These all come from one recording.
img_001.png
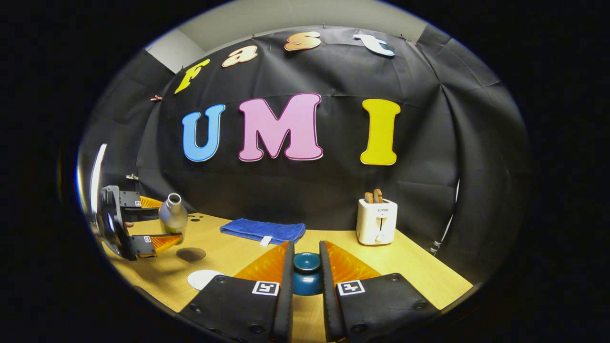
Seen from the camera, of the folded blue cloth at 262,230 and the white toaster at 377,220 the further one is the folded blue cloth.
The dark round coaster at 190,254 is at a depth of 14 in.
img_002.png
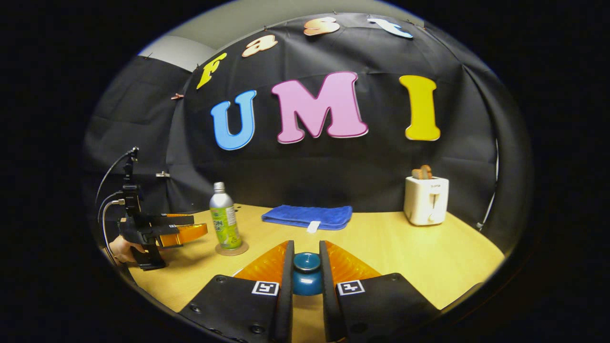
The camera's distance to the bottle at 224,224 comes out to 14 in.
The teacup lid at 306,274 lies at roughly 4 in from the camera.
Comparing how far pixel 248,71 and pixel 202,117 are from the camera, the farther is pixel 202,117.
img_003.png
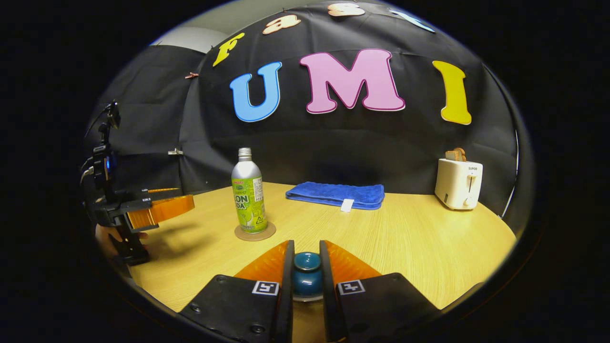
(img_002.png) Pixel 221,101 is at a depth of 31 in.
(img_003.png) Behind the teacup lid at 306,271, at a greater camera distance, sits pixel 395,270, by 4 in.
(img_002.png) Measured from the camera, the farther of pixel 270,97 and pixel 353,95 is pixel 270,97.
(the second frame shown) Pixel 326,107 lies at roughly 24 in from the camera.
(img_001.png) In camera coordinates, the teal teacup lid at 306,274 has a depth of 4 in.
